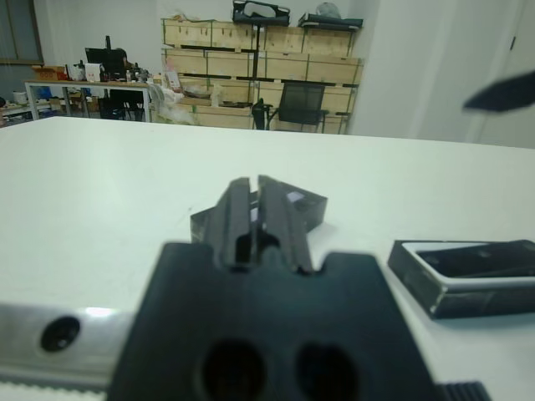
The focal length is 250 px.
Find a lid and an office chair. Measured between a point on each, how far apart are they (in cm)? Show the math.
Lid: pixel (305, 205), depth ≈ 21.0 cm
Office chair: pixel (300, 104), depth ≈ 228.2 cm
Offset in the image plane ≈ 99.0 cm
Depth offset = 228.2 - 21.0 = 207.2 cm
Total distance = √(offset in the image plane² + depth offset²) = √(99.0² + 207.2²) = 229.6 cm
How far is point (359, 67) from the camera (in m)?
2.304
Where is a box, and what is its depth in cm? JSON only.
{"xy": [435, 288], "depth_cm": 13.7}
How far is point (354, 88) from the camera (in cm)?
238.2
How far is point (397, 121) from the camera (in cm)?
241.0
